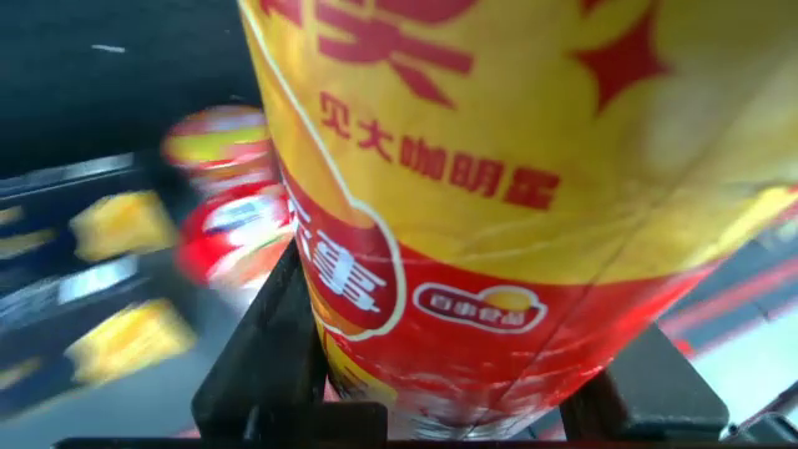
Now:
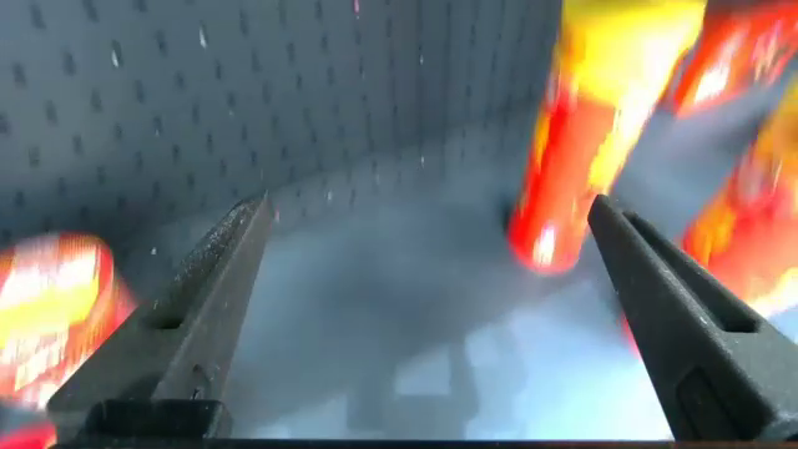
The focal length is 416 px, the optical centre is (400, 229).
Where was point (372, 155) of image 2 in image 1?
hidden
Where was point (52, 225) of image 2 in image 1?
[219, 106]
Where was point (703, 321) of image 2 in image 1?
on the gripper
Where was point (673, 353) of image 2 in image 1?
on the gripper
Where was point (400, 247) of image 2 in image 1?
hidden
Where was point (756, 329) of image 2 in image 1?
on the gripper
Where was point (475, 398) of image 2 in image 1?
hidden
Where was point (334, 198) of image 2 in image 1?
hidden
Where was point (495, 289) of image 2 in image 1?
hidden
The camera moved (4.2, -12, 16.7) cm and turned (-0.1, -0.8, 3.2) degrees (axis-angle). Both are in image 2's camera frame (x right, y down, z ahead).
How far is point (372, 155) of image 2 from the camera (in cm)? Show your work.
In image 1: hidden, so can't triangulate
Depth by eye ≈ 37.5 cm
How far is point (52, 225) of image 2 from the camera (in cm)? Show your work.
In image 1: (219, 106)
Lens distortion: small
With the camera's turn undone = (219, 106) rotated by (0.1, 0.8, -3.2) degrees = (219, 116)
Parallax in x = 219 - 52 = 167 px
Pixels from centre = 219 - 400 = -181 px
Depth = (focal length · move right - pixels from centre · move ahead) / parallax = (416 · 4.2 - (-181) · 16.7) / 167 = (1747.2 - (-3022.7)) / 167 = 4769.9 / 167 = 28.6 cm
